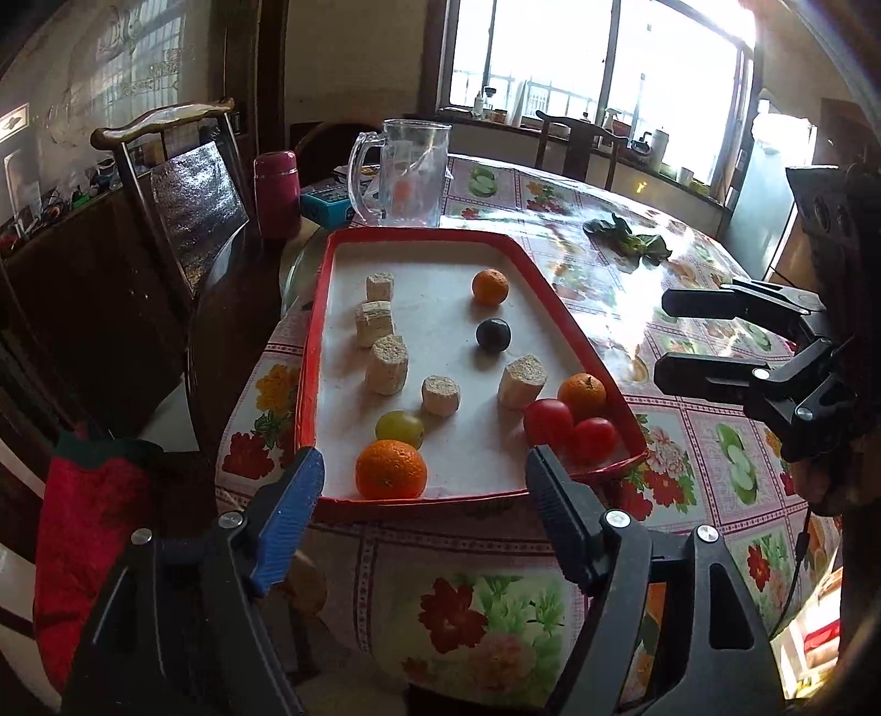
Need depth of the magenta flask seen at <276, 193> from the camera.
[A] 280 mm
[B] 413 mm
[B] 413 mm
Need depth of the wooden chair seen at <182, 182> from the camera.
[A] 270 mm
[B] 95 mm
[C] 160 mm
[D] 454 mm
[D] 454 mm
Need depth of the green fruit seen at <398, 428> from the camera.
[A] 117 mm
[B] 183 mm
[B] 183 mm
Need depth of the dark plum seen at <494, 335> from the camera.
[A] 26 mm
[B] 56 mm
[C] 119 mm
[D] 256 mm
[D] 256 mm
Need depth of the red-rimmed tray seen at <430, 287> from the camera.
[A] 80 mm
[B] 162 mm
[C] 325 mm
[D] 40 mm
[C] 325 mm
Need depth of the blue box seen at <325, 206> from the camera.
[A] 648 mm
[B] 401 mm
[B] 401 mm
